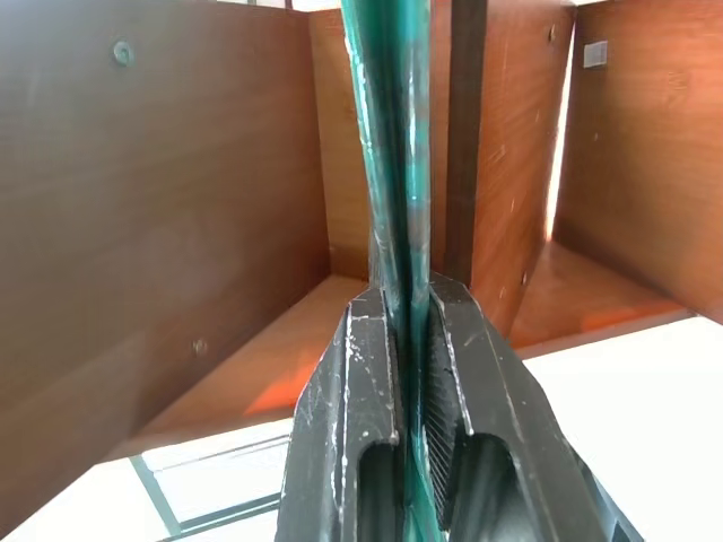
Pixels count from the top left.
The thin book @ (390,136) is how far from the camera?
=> about 6.8 cm
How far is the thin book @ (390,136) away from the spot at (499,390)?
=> about 4.1 cm
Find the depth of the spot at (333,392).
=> about 6.6 cm
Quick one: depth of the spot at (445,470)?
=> about 6.7 cm
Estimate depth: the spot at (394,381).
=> about 6.6 cm
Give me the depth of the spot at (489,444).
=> about 6.0 cm
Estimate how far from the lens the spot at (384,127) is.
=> about 6.8 cm
